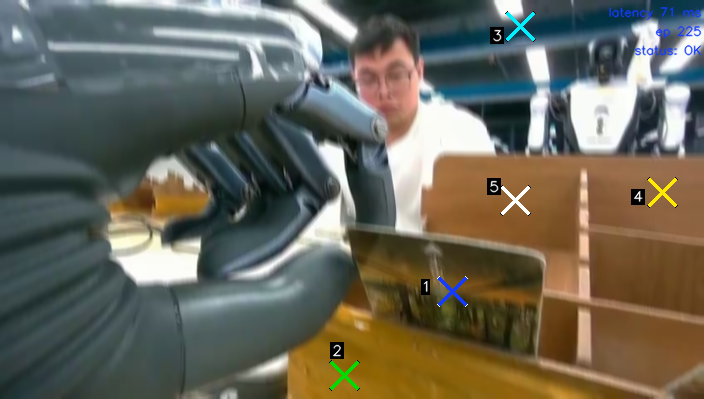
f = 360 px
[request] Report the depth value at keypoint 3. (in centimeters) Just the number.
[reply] 336.2
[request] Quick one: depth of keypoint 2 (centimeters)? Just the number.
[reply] 13.3
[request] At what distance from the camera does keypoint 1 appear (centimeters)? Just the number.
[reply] 10.2
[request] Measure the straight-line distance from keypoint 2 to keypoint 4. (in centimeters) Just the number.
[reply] 20.4
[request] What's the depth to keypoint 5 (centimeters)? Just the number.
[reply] 23.9
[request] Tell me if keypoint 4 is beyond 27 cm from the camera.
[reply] no
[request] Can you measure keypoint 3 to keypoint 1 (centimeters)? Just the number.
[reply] 398.2
